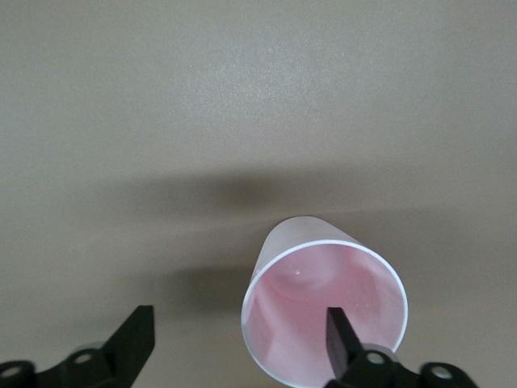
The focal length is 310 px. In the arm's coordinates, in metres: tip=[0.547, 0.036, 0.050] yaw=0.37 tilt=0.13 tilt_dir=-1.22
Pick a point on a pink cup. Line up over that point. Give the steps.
Pink cup: at (313, 268)
Going straight down, the gripper lands at: (241, 315)
Offset right in the image ≈ 0.046 m
Offset up in the image ≈ -0.002 m
Image right, in the arm's axes = (cos(yaw), sin(yaw)) = (cos(0.37), sin(0.37)) = (0.932, 0.362)
Image up, in the arm's axes = (-sin(yaw), cos(yaw)) = (-0.362, 0.932)
Move = offset right × image right + offset up × image up = 0.046 × (0.932, 0.362) + (-0.002) × (-0.362, 0.932) = (0.044, 0.015) m
New position = tip + move = (0.547, 0.036) + (0.044, 0.015) = (0.591, 0.051) m
Distance to move = √(0.044² + 0.015²) = 0.046 m
Lined up to begin with (within 0.02 m)? 0.046 ≥ 0.02, so no
